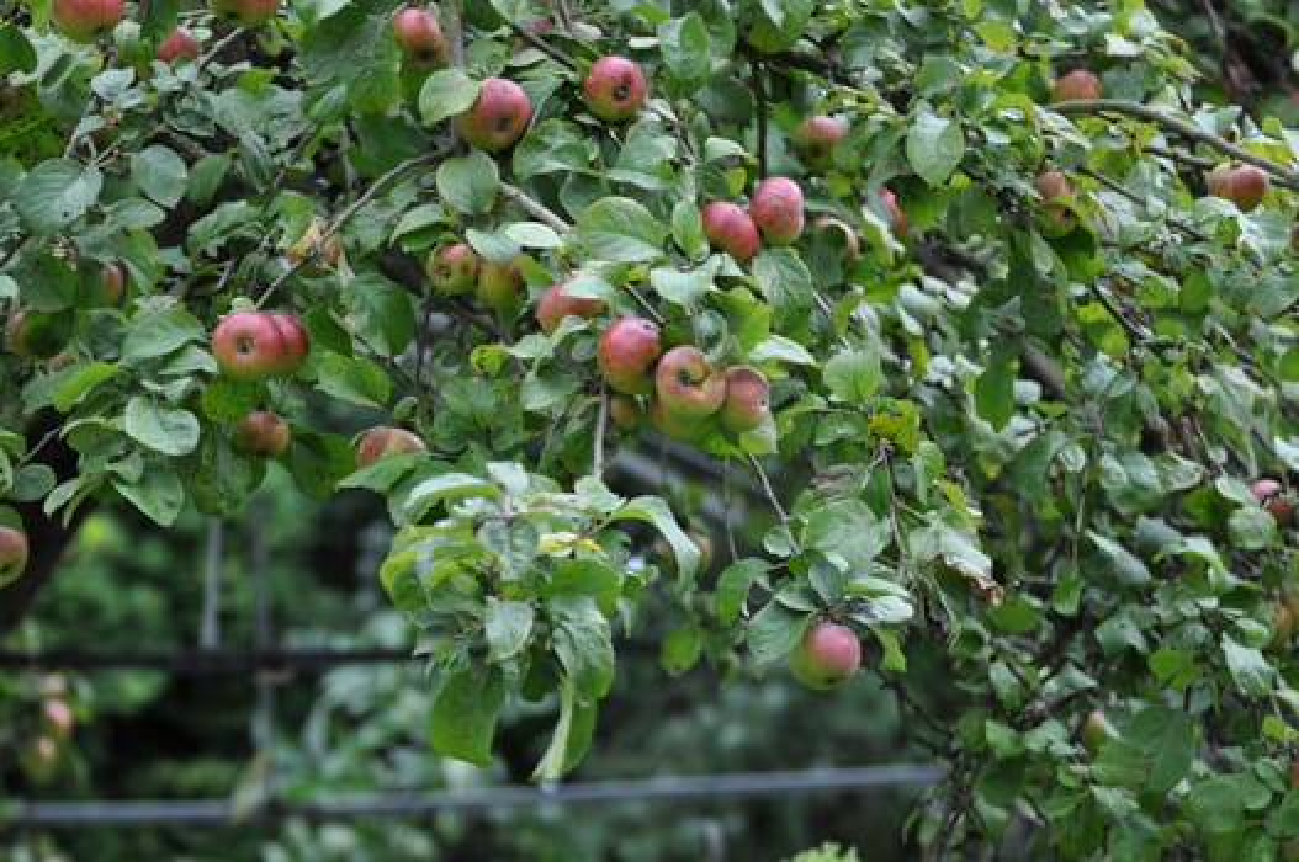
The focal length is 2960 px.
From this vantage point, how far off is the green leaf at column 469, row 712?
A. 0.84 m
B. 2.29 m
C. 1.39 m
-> B.
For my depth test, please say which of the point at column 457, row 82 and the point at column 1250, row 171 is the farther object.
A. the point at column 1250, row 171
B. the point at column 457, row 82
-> A.
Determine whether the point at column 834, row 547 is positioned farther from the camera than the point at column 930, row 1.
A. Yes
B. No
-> B.
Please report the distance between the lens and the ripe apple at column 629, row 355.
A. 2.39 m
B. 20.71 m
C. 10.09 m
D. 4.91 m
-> A.
